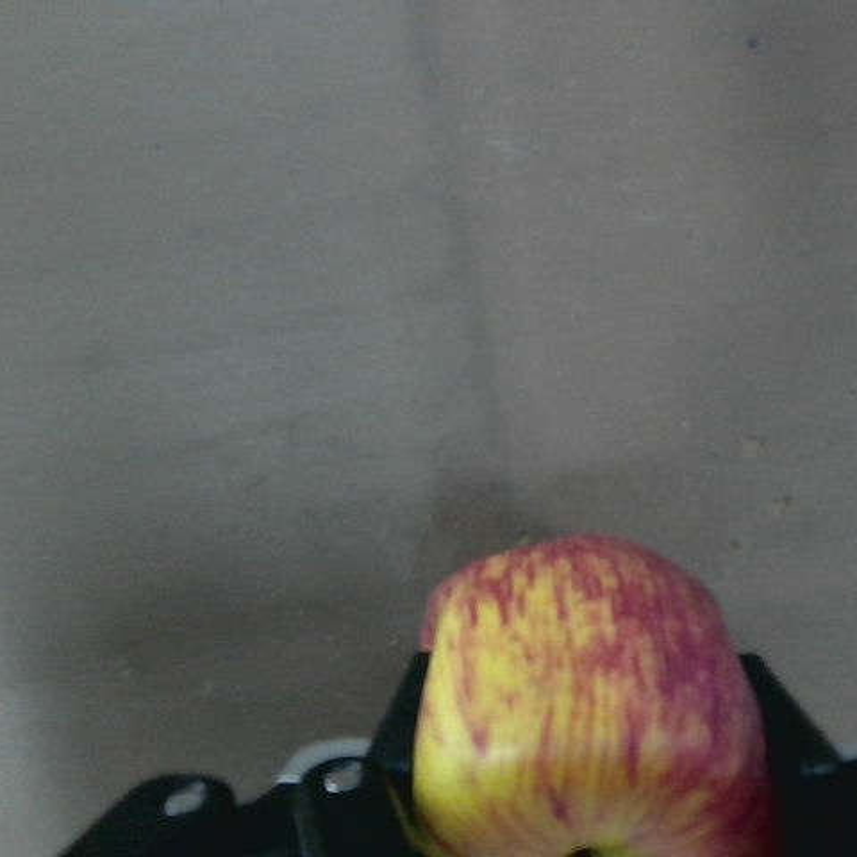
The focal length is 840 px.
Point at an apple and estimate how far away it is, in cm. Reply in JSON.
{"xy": [590, 722], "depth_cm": 10.8}
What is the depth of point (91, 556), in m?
0.165
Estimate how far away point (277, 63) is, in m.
0.148
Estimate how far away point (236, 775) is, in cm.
17.4
